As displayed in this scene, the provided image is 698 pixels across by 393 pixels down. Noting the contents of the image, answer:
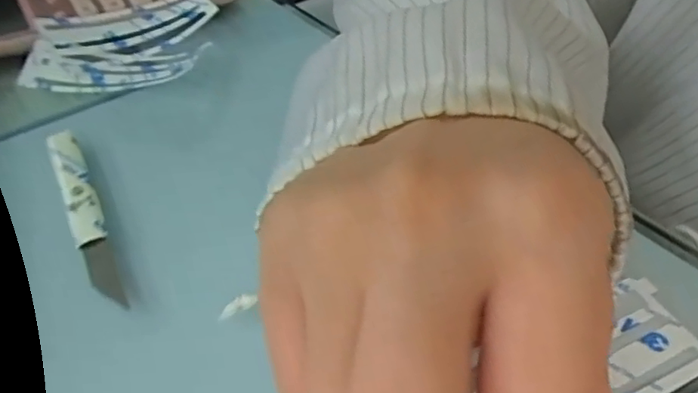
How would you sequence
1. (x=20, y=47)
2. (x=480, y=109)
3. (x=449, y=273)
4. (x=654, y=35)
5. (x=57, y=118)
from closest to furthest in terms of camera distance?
1. (x=449, y=273)
2. (x=480, y=109)
3. (x=654, y=35)
4. (x=57, y=118)
5. (x=20, y=47)

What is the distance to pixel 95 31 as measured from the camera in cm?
32.6

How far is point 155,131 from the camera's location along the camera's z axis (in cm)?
27.8

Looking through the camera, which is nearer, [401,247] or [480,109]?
[401,247]

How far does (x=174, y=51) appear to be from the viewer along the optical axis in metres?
0.33

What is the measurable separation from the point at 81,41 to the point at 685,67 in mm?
296

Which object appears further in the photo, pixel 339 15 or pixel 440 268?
pixel 339 15

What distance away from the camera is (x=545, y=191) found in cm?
10.1

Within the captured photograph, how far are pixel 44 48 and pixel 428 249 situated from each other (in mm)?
285

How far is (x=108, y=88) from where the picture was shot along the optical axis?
30.3cm

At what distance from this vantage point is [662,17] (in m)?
0.24

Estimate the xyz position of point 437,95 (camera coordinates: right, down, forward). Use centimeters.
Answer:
(2.1, -2.4, 14.2)

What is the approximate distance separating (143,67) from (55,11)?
0.07 metres

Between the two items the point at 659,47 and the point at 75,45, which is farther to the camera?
the point at 75,45

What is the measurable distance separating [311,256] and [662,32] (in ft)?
0.67

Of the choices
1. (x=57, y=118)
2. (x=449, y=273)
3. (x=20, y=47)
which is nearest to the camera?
(x=449, y=273)

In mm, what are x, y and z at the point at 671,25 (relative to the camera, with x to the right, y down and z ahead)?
(131, -69, 239)

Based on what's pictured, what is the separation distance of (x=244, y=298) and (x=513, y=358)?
0.11 m

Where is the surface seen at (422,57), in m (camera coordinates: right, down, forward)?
(0.019, -0.035, 0.150)

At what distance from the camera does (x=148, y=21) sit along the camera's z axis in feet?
1.11

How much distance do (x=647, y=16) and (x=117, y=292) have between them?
0.23 m

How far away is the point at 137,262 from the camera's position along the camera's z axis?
221 millimetres

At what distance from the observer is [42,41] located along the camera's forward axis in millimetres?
310
